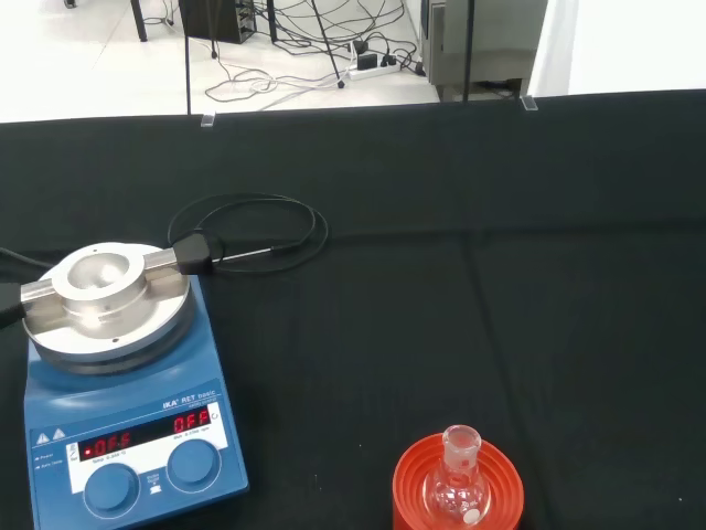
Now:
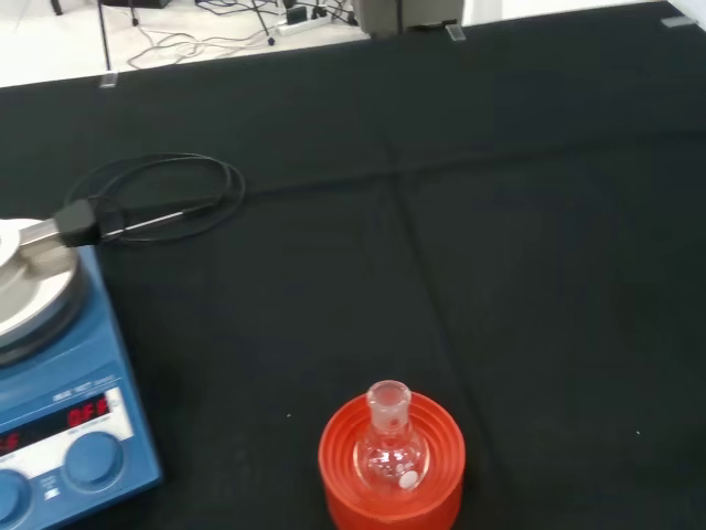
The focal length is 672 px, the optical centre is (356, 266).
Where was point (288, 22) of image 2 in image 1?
[358, 67]
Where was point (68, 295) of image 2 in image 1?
[180, 316]
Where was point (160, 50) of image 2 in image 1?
[236, 83]
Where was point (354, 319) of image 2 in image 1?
[423, 364]
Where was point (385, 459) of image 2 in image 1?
[451, 496]
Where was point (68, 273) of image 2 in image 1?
[181, 297]
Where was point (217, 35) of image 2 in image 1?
[291, 74]
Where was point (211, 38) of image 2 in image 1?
[284, 76]
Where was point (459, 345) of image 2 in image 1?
[519, 399]
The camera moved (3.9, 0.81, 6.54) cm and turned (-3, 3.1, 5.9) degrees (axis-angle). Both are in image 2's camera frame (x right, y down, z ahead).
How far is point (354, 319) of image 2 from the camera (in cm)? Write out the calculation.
In image 1: (423, 364)
Lens distortion: small
Without the rotation = (423, 364) rotated by (3, -3.1, -5.9) degrees = (394, 323)
Disparity in x = 394 - 354 = 40 px
Pixels from centre = 394 - 356 = 38 px
Depth = (focal length · move right - pixels from centre · move ahead) / disparity = (672 · 3.9 - 38 · 6.54) / 40 = (2620.8 - 248.52) / 40 = 2372.28 / 40 = 59.3 cm
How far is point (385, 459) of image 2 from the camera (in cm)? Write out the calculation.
In image 1: (451, 496)
Lens distortion: small
Without the rotation = (451, 496) rotated by (3, -3.1, -5.9) degrees = (434, 447)
Disparity in x = 434 - 385 = 49 px
Pixels from centre = 434 - 356 = 78 px
Depth = (focal length · move right - pixels from centre · move ahead) / disparity = (672 · 3.9 - 78 · 6.54) / 49 = (2620.8 - 510.12) / 49 = 2110.68 / 49 = 43.1 cm
